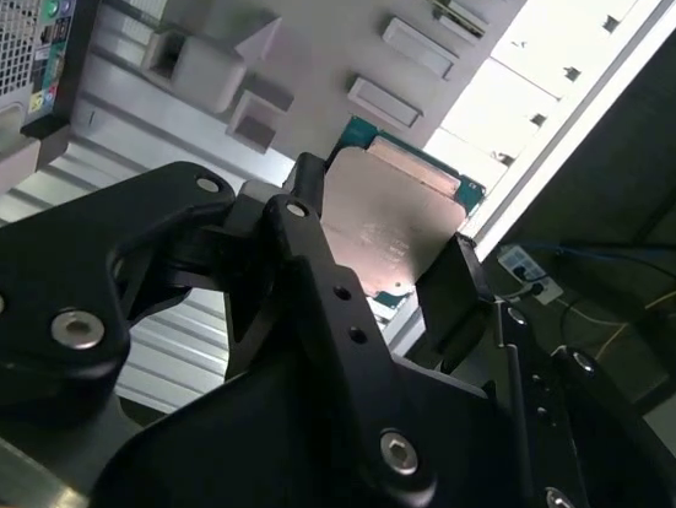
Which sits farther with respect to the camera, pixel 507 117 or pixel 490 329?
pixel 507 117

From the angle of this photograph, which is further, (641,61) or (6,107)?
(641,61)

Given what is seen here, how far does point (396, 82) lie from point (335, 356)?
1.063 ft

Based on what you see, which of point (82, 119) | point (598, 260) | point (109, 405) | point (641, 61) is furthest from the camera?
point (598, 260)

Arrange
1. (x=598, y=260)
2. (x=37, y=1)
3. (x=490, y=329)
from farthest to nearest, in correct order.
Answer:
(x=598, y=260) > (x=37, y=1) > (x=490, y=329)

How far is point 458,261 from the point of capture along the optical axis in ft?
0.455

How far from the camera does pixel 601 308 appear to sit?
146.2cm

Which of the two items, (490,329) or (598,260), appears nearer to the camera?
(490,329)

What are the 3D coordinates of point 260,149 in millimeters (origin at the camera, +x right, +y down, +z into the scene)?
(-57, -78, 358)

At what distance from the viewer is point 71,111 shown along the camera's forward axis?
376mm

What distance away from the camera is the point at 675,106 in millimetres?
1125

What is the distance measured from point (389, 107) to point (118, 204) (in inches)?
11.91

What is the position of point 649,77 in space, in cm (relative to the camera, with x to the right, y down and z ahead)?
(73.0, -41.2, 109.7)

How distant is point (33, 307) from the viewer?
0.202ft

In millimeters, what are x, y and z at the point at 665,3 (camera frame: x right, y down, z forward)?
(229, -175, 324)

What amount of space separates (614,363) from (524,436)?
1.785 m

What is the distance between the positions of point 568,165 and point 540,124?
0.955m

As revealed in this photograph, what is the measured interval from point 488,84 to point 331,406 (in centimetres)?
35.1

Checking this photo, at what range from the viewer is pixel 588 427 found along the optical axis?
3.87 inches

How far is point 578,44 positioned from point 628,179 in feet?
3.466

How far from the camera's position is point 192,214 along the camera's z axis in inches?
3.72

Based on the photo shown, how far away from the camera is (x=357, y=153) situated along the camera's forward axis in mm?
132

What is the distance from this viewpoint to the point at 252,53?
0.997ft
